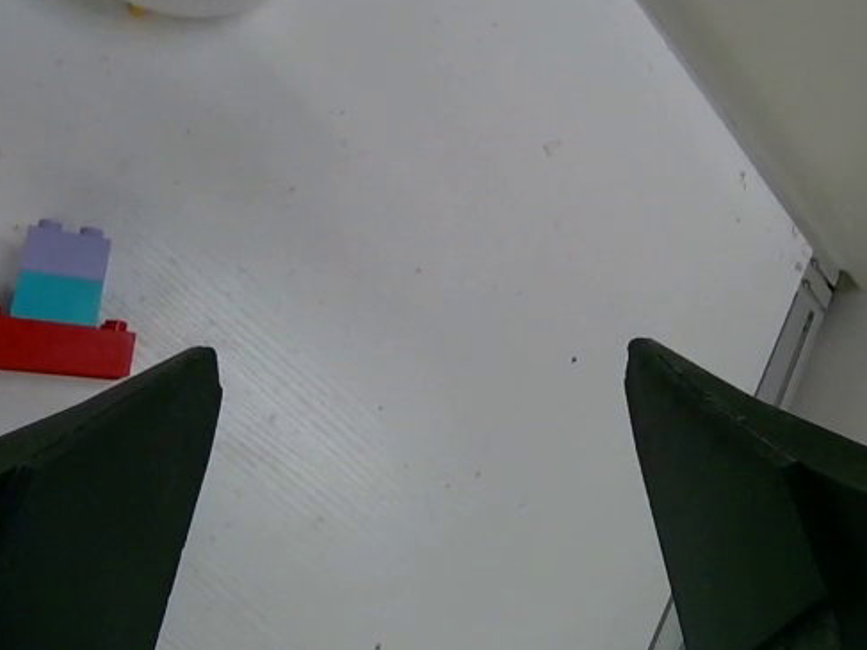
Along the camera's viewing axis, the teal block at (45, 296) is 0.28 meters out.
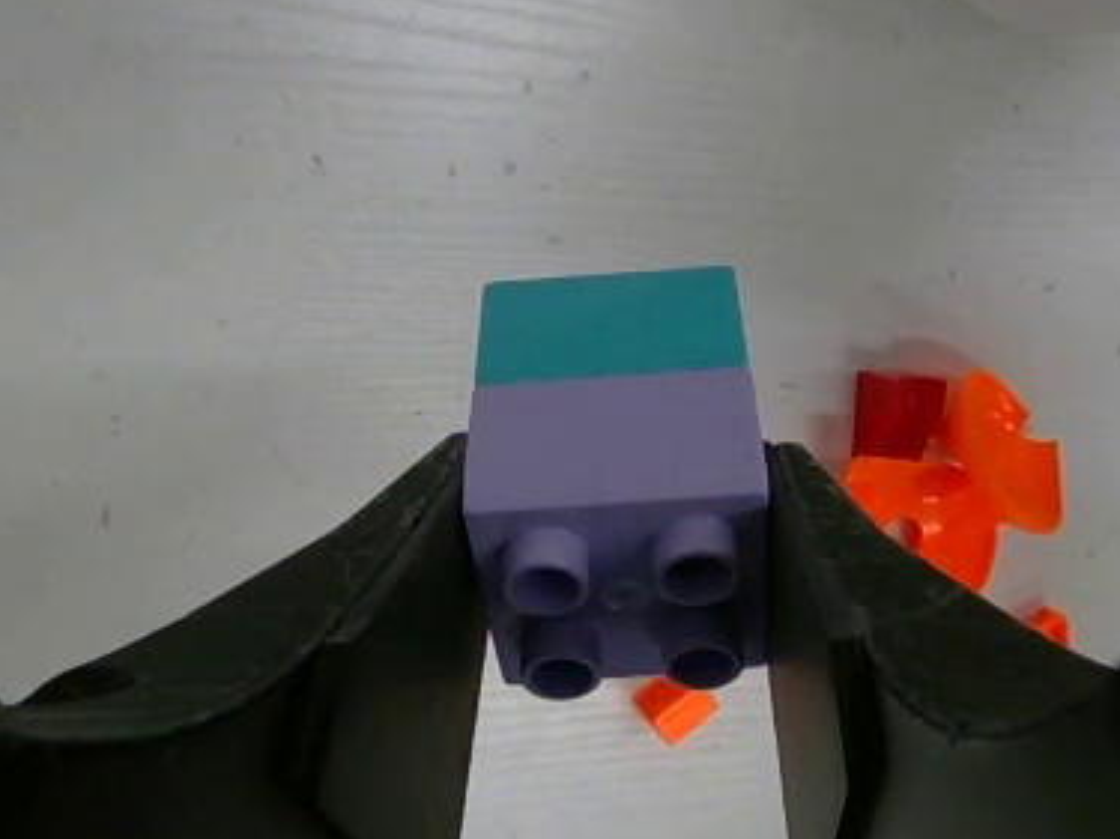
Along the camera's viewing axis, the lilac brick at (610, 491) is 0.12 meters out.
